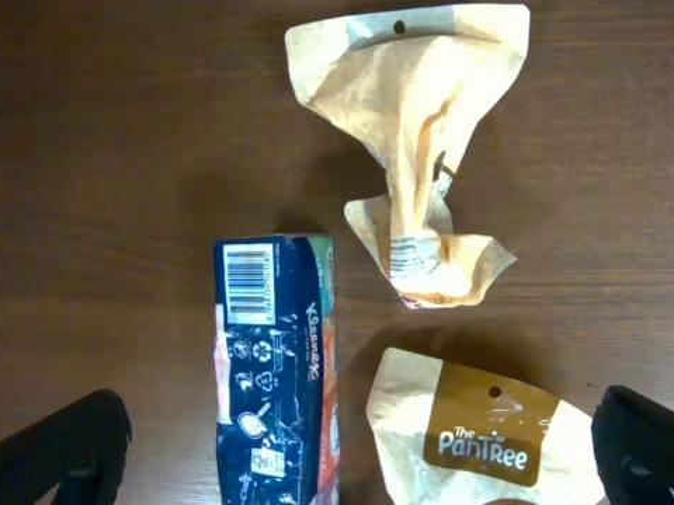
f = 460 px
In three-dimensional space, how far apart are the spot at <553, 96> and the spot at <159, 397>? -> Best guess: 36.3 cm.
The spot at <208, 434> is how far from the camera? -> It's roughly 35.9 cm from the lens.
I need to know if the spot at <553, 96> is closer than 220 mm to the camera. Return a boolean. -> false
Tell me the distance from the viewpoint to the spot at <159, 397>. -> Maybe 37.1 cm.
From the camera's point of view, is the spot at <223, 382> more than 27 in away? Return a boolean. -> false
